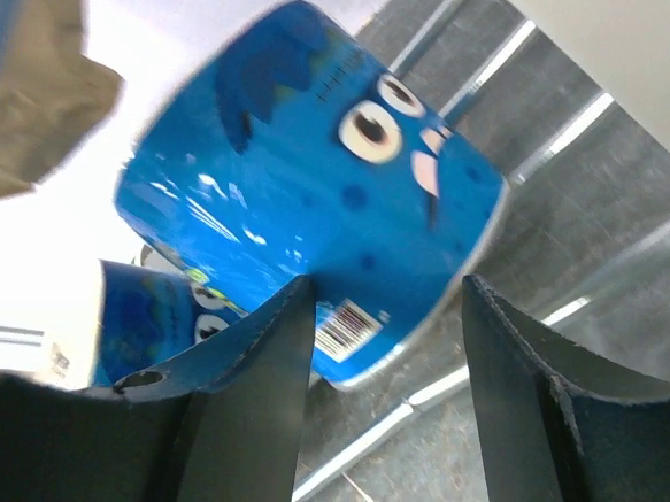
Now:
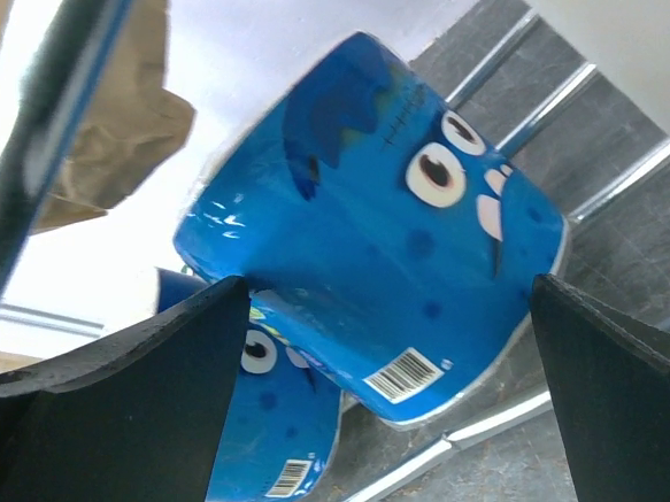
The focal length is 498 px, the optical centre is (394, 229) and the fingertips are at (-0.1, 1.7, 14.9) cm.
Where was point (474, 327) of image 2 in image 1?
[410, 280]
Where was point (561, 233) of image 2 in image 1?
[499, 191]
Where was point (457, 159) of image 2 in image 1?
[393, 118]
